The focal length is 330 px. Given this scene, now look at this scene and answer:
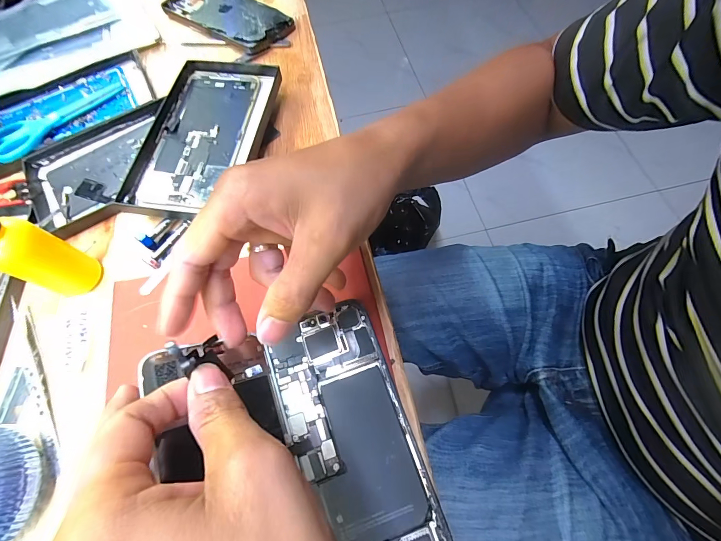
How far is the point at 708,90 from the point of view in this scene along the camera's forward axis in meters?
0.222

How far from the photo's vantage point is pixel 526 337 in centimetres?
38.1

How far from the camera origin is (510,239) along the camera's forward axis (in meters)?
1.080

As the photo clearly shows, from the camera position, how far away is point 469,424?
0.375 meters

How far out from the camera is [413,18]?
4.690 feet

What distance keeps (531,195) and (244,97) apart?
958 mm

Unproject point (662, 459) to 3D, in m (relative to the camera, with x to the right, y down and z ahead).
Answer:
(0.255, 0.160, 0.295)

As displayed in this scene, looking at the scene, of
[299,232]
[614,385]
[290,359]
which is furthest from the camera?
[614,385]

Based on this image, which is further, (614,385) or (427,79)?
(427,79)

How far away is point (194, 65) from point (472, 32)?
1532 mm

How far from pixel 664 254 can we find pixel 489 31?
5.089 ft

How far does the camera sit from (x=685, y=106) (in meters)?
0.232

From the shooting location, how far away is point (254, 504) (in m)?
0.103

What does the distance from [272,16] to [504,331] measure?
1.464 ft

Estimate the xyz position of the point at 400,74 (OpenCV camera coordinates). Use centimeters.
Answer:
(17.6, -87.8, 148.2)

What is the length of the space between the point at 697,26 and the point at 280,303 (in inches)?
11.14

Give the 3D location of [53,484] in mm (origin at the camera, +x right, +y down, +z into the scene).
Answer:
(-197, 137, 212)

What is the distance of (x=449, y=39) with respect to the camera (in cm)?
145.5

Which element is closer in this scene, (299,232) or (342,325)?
(299,232)

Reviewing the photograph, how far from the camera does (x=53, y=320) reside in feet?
0.834

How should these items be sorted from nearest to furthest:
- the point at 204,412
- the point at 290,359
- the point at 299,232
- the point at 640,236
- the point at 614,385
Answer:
1. the point at 204,412
2. the point at 299,232
3. the point at 290,359
4. the point at 614,385
5. the point at 640,236

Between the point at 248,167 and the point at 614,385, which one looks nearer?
the point at 248,167
